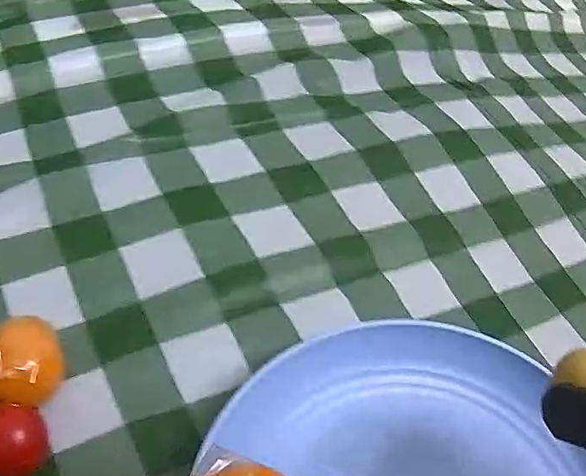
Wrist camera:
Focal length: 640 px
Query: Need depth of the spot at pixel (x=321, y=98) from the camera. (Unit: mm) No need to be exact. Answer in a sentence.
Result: Seen from the camera, the spot at pixel (x=321, y=98) lies at a depth of 419 mm.
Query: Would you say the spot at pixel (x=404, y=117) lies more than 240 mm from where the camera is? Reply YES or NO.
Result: YES.
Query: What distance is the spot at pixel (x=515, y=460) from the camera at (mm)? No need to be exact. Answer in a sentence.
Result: From the lens, the spot at pixel (x=515, y=460) is about 263 mm away.
